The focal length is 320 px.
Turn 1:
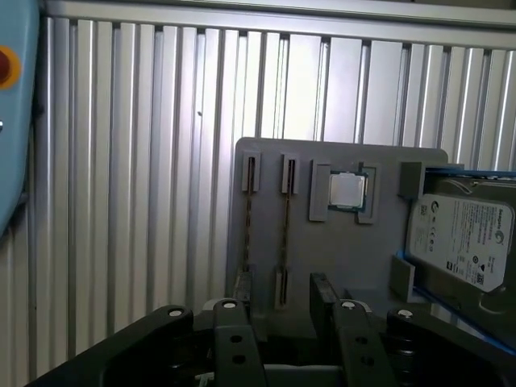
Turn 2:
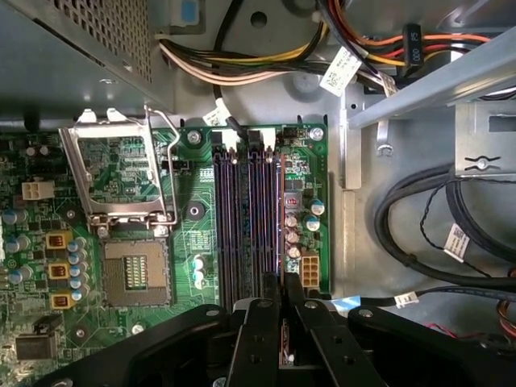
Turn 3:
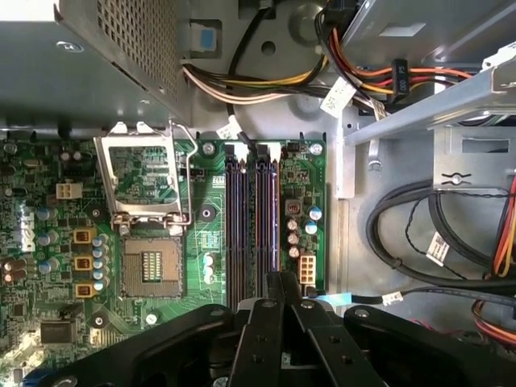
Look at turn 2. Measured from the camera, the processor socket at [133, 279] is 193 mm away.
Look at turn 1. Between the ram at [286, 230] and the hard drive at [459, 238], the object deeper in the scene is the ram.
